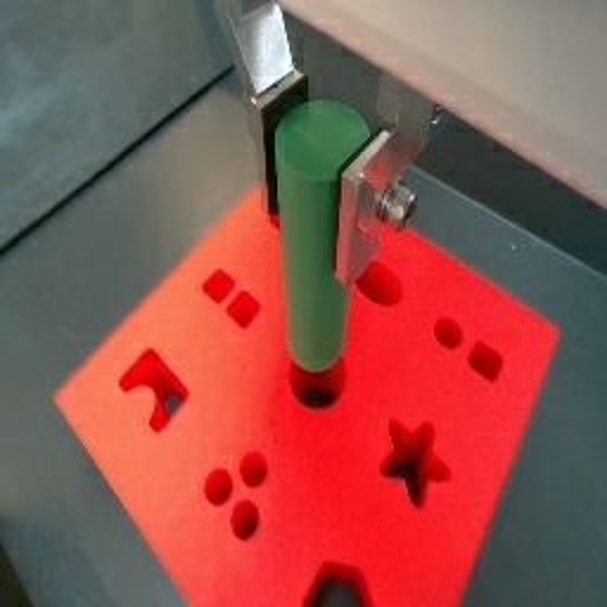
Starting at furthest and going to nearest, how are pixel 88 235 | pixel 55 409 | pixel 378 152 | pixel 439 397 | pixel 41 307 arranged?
pixel 88 235, pixel 41 307, pixel 55 409, pixel 439 397, pixel 378 152

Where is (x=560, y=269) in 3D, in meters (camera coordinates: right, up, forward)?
(0.229, 0.022, 0.318)

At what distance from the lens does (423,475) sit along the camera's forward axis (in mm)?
217

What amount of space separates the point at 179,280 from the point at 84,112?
0.233 metres

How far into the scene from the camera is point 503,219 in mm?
345

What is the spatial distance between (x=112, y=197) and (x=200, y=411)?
24.3 cm

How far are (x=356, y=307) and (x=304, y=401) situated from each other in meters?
0.060

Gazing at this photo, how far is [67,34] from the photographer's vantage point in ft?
1.256

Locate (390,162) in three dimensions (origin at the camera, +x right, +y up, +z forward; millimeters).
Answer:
(28, 31, 109)

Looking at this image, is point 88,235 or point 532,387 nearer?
point 532,387

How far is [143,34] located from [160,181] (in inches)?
5.70

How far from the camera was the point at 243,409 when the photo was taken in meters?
0.217

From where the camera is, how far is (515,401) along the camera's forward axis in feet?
0.699

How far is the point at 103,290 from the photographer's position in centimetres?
32.3

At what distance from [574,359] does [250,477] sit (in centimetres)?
25.2

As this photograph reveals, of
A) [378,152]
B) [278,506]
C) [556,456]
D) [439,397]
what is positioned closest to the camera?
[378,152]

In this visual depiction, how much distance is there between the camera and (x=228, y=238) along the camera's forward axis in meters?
0.279

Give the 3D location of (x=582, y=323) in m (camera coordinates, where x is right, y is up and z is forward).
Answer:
(0.228, -0.012, 0.293)

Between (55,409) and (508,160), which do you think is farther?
(508,160)

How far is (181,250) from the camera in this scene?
1.119 ft

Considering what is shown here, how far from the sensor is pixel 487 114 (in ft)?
0.226

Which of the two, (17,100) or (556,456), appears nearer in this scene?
(556,456)

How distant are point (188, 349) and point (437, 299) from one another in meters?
0.166
